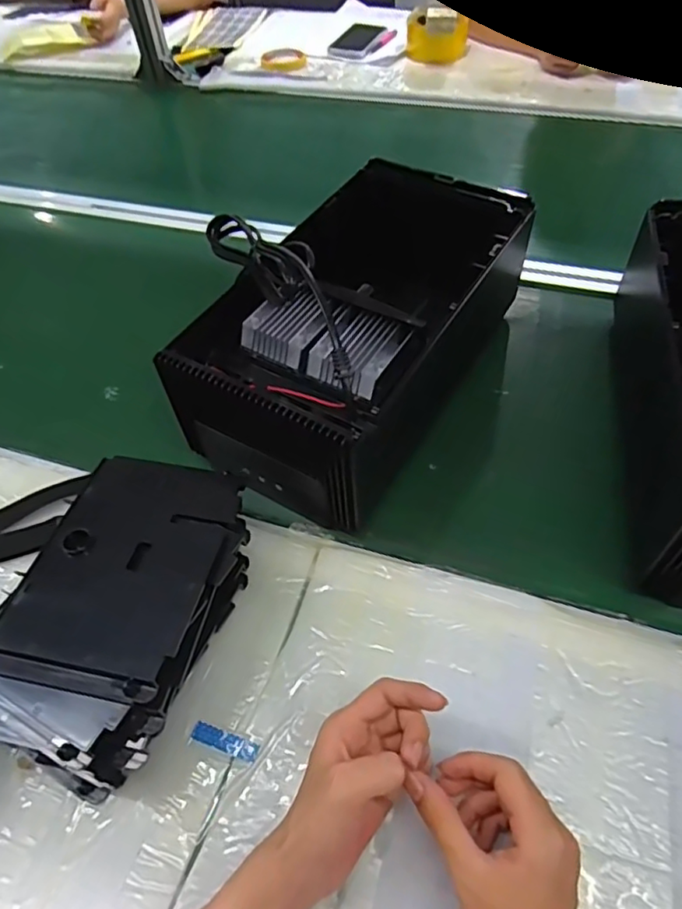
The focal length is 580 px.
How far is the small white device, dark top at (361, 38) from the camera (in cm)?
115.7
